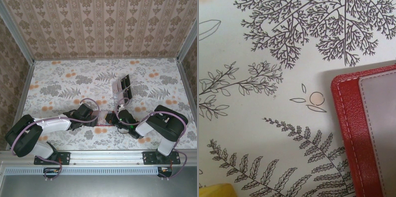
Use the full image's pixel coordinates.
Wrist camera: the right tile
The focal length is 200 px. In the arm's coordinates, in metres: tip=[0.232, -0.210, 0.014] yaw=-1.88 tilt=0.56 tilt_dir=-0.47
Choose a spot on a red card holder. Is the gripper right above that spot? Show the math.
Red card holder: at (350, 128)
Spot straight below the gripper: (327, 188)
Error right in the picture ≈ 0.010 m
Error up in the picture ≈ 0.030 m
Picture right, in the arm's axes = (cos(yaw), sin(yaw)) = (cos(-1.88), sin(-1.88)) = (-0.304, -0.953)
Picture up, in the arm's axes = (-sin(yaw), cos(yaw)) = (0.953, -0.304)
Move = error right * picture right + error up * picture up = 0.010 * (-0.304, -0.953) + 0.030 * (0.953, -0.304) = (0.026, -0.019) m
Goal = tip + move = (0.232, -0.210) + (0.026, -0.019) = (0.258, -0.229) m
Distance to move = sqrt(0.026^2 + (-0.019)^2) = 0.032 m
Lined up (within 0.02 m)? 0.032 >= 0.02, so no
